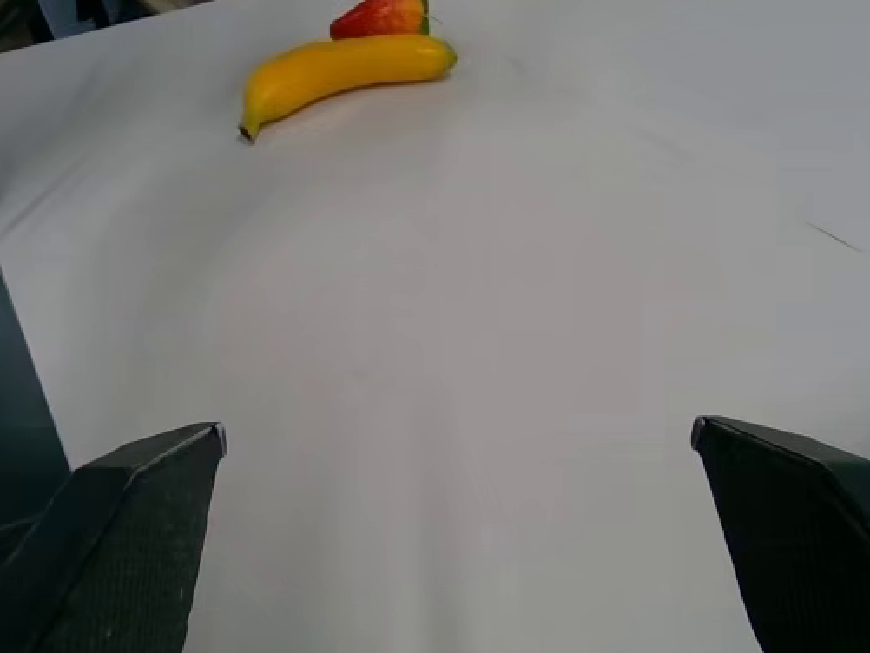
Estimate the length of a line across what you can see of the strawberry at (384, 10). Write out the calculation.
Physical span: about 6.0 cm
Endpoints: (348, 13), (428, 8)
Span in the image = sqrt((428 - 348)^2 + (13 - 8)^2) = 80 px
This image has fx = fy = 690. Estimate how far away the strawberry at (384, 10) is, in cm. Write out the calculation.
Distance = focal length * physical span / span in the image = 690 * 6.0 / 80 = 51.8 cm
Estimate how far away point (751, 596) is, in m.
0.086
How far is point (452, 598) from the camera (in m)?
0.238
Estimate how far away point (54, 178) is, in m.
0.454
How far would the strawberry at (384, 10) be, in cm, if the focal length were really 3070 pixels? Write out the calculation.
Distance = focal length * physical span / span in the image = 3070 * 6.0 / 80 = 230.2 cm
